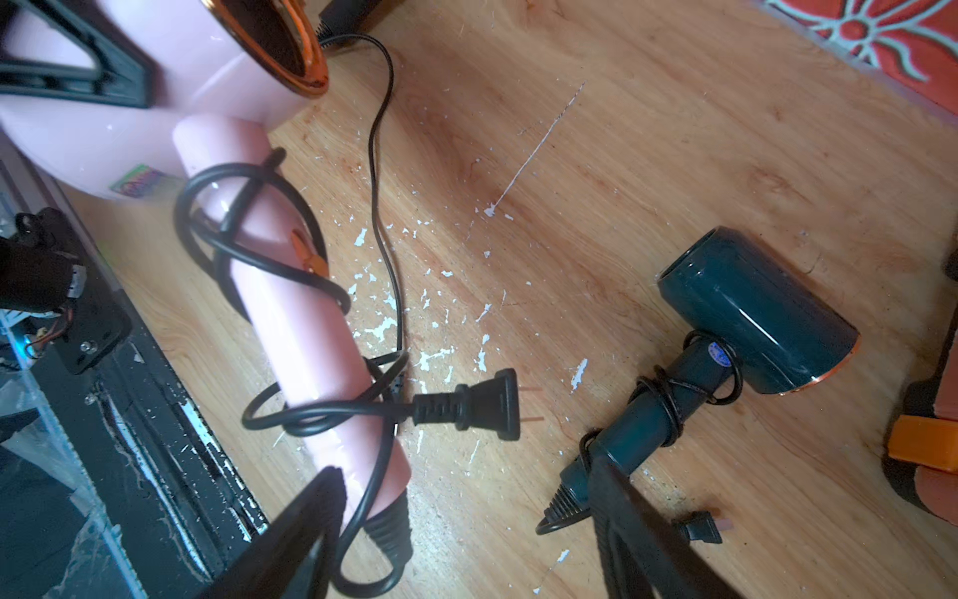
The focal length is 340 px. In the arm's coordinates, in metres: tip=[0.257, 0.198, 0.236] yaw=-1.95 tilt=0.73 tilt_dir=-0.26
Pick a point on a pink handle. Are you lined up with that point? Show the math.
Pink handle: at (296, 321)
Going straight down, the gripper lands at: (494, 417)
Error right in the image: about -0.071 m
Error up in the image: about 0.047 m
Image right, in the arm's axes = (cos(yaw), sin(yaw)) = (cos(-1.95), sin(-1.95)) = (-0.370, -0.929)
Image up, in the arm's axes = (-sin(yaw), cos(yaw)) = (0.929, -0.370)
Move = error right * image right + error up * image up = -0.071 * (-0.370, -0.929) + 0.047 * (0.929, -0.370) = (0.070, 0.049) m
New position = tip + move = (0.257, 0.198) + (0.070, 0.049) = (0.327, 0.247) m
Distance to move = sqrt(0.070^2 + 0.049^2) = 0.085 m
Lined up (within 0.02 m)? 0.085 >= 0.02, so no
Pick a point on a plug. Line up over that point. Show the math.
Plug: at (482, 405)
Going straight down, the gripper lands at: (494, 417)
Error right in the image: about 0.000 m
Error up in the image: about 0.018 m
Image right, in the arm's axes = (cos(yaw), sin(yaw)) = (cos(-1.95), sin(-1.95)) = (-0.370, -0.929)
Image up, in the arm's axes = (-sin(yaw), cos(yaw)) = (0.929, -0.370)
Move = error right * image right + error up * image up = 0.000 * (-0.370, -0.929) + 0.018 * (0.929, -0.370) = (0.017, -0.007) m
New position = tip + move = (0.257, 0.198) + (0.017, -0.007) = (0.274, 0.191) m
Distance to move = sqrt(0.017^2 + (-0.007)^2) = 0.018 m
Lined up to begin with (within 0.02 m)? 0.018 < 0.02, so yes
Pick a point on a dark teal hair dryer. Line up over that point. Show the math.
Dark teal hair dryer: at (751, 321)
Going straight down, the gripper lands at: (494, 417)
Error right in the image: about 0.190 m
Error up in the image: about 0.071 m
Image right, in the arm's axes = (cos(yaw), sin(yaw)) = (cos(-1.95), sin(-1.95)) = (-0.370, -0.929)
Image up, in the arm's axes = (-sin(yaw), cos(yaw)) = (0.929, -0.370)
Move = error right * image right + error up * image up = 0.190 * (-0.370, -0.929) + 0.071 * (0.929, -0.370) = (-0.004, -0.203) m
New position = tip + move = (0.257, 0.198) + (-0.004, -0.203) = (0.253, -0.005) m
Distance to move = sqrt((-0.004)^2 + (-0.203)^2) = 0.203 m
Lined up to begin with (within 0.02 m)? 0.203 >= 0.02, so no
